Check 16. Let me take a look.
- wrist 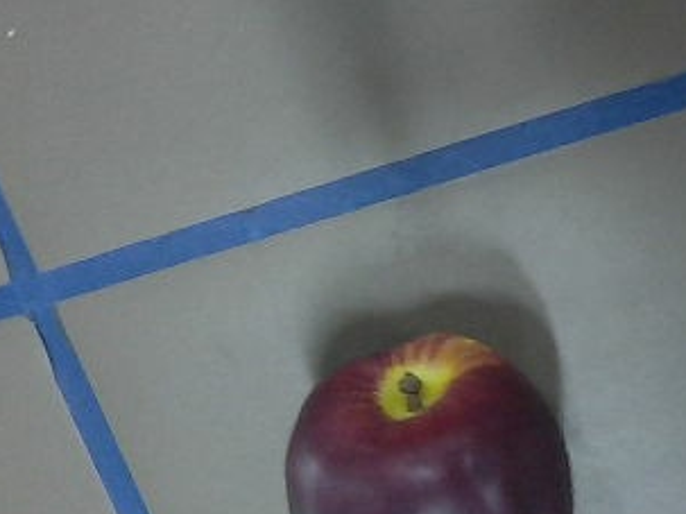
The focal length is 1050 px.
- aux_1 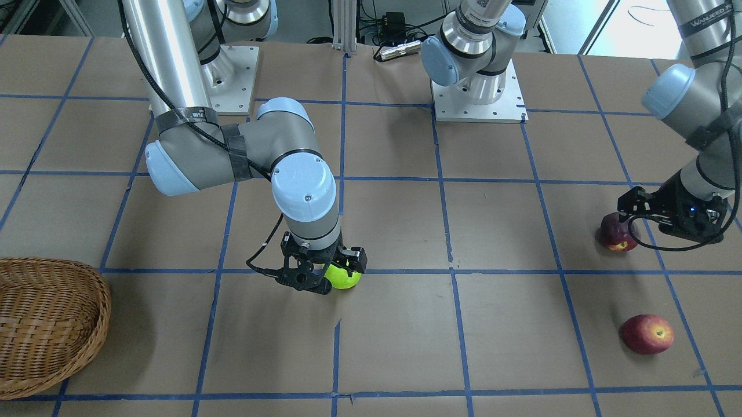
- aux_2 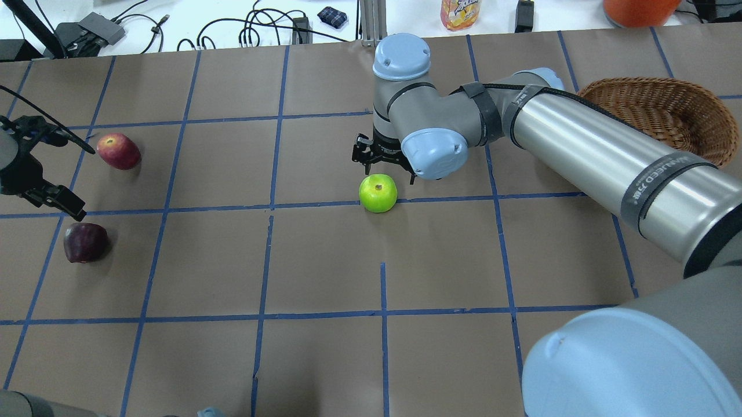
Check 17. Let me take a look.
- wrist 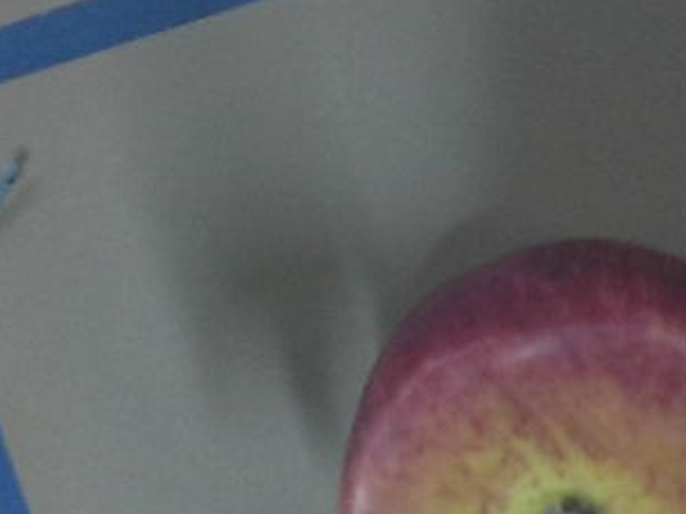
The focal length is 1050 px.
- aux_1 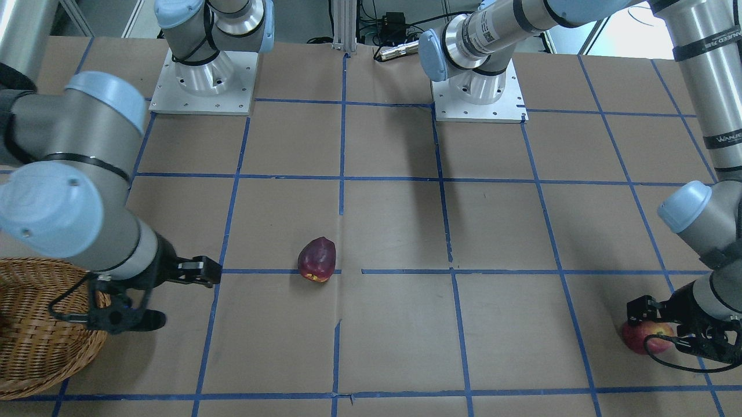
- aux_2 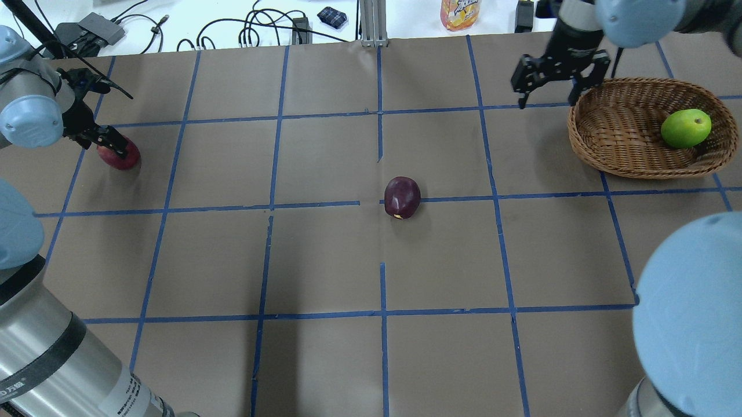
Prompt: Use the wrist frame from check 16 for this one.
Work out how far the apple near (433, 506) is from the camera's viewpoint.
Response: Roughly 25.1 cm.

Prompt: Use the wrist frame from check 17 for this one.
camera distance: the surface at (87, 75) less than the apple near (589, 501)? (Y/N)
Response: N

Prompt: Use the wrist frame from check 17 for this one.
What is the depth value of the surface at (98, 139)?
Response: Somewhere near 20.4 cm.

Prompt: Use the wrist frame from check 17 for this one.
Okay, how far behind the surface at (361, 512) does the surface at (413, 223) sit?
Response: The surface at (413, 223) is 3.4 cm farther back.

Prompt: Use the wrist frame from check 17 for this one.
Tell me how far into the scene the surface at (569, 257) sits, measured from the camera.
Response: 17.3 cm from the camera.

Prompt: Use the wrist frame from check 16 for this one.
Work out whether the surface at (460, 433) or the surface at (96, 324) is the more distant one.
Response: The surface at (96, 324), by depth.

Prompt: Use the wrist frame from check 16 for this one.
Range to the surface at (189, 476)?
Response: Depth: 32.4 cm.

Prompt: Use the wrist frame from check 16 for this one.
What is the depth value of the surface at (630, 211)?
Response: 28.1 cm from the camera.

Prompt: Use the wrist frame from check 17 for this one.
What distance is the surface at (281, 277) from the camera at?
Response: Maybe 20.1 cm.

